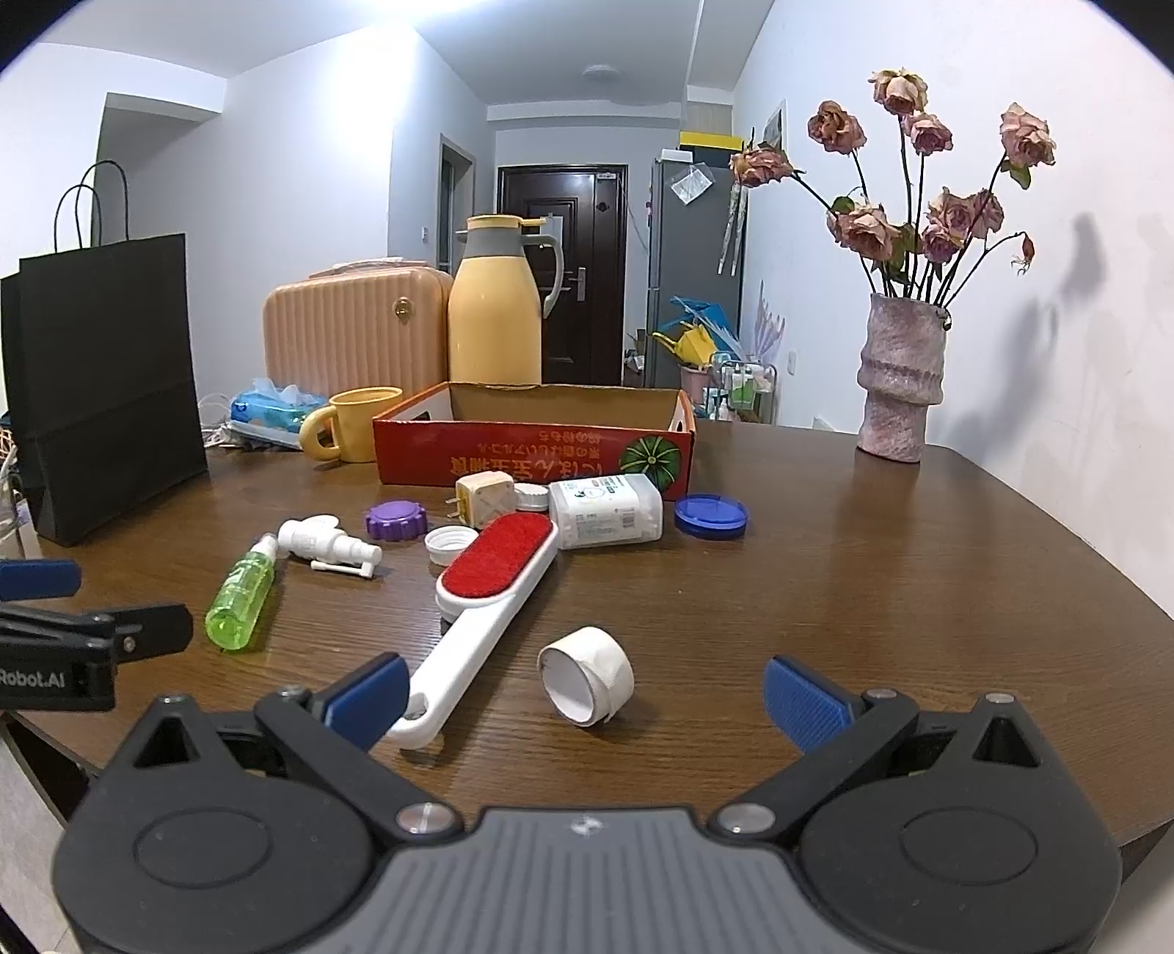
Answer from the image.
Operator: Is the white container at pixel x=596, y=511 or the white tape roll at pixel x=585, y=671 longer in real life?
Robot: the white container
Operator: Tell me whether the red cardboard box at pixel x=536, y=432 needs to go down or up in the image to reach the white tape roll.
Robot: down
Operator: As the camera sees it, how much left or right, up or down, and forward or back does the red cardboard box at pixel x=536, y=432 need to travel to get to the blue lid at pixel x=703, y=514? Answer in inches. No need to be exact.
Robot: 6 inches right, 3 inches down, 2 inches back
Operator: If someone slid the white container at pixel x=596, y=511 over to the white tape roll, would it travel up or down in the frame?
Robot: down
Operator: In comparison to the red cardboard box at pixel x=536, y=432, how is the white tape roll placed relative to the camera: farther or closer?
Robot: closer
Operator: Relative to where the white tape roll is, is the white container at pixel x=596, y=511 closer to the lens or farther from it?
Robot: farther
